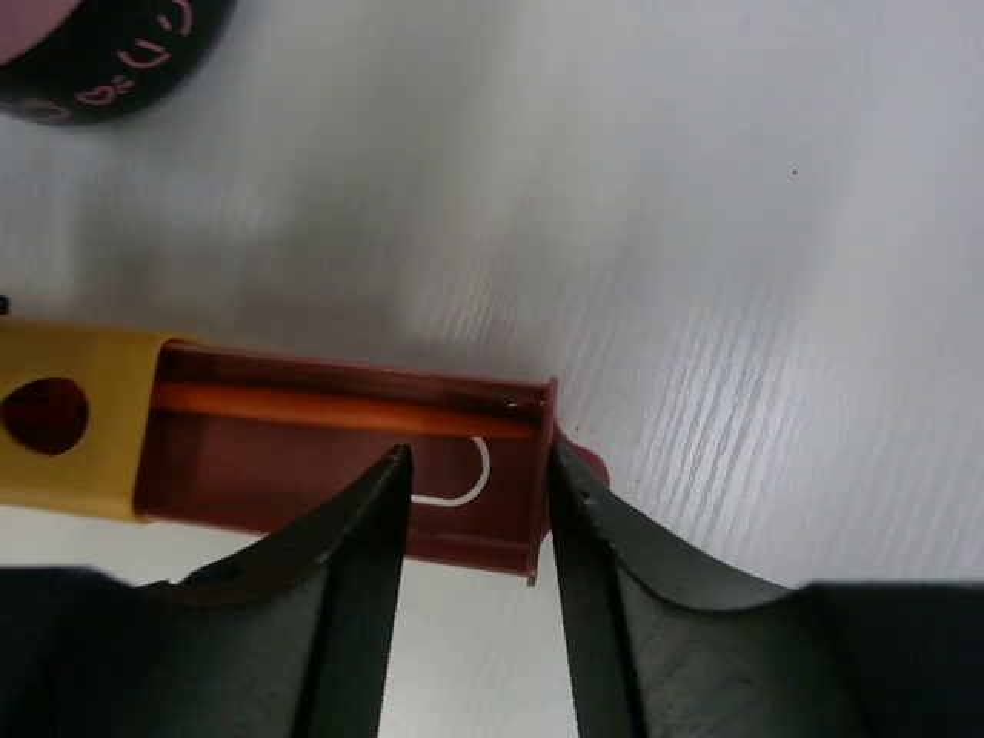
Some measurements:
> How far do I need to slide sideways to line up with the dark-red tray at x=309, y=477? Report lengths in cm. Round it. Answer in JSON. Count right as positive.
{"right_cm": -4}
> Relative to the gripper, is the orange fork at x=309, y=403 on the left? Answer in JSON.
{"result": true}
